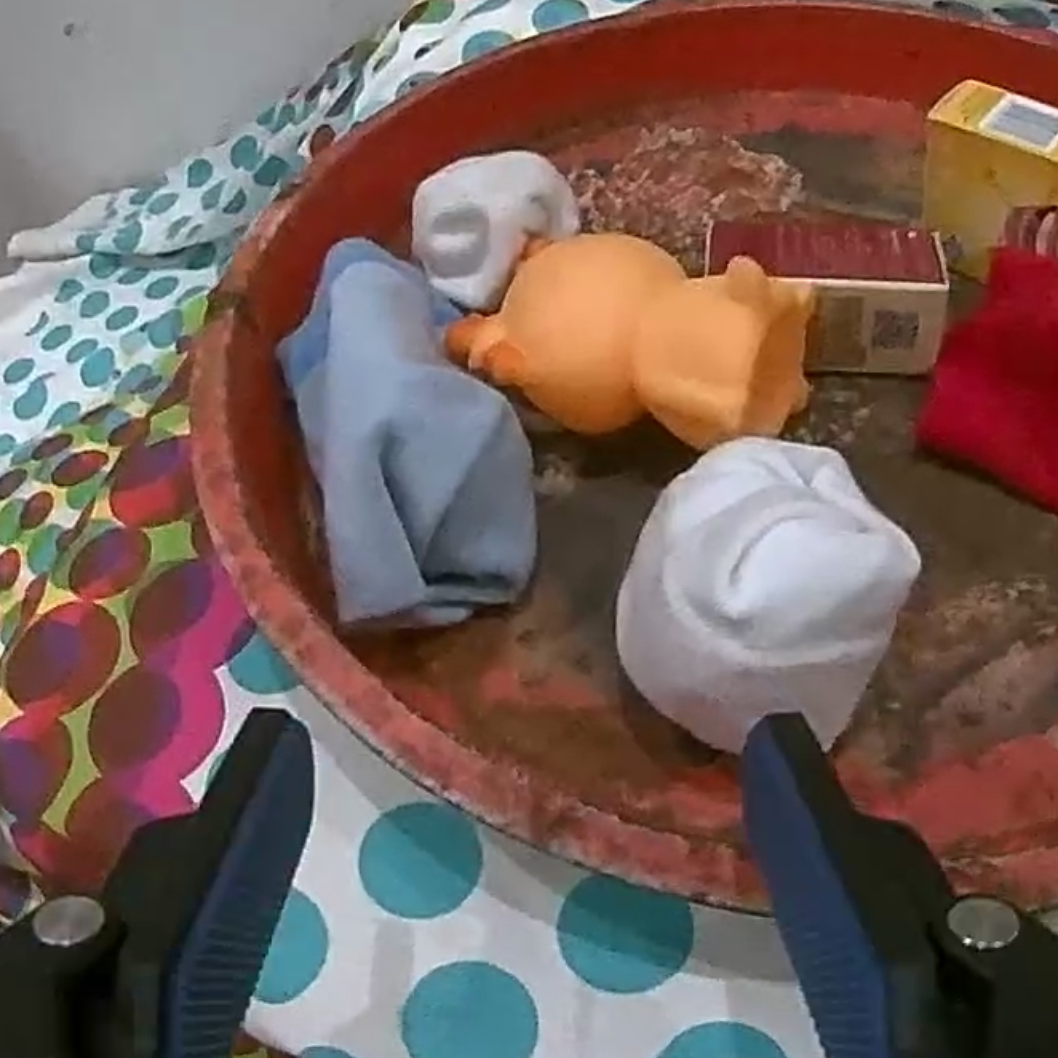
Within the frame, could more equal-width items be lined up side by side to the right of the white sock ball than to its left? No.
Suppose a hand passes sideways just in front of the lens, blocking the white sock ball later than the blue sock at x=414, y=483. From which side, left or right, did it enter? Left.
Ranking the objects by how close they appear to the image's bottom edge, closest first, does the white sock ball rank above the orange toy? Yes.
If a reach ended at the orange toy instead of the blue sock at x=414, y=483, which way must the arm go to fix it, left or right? Left.
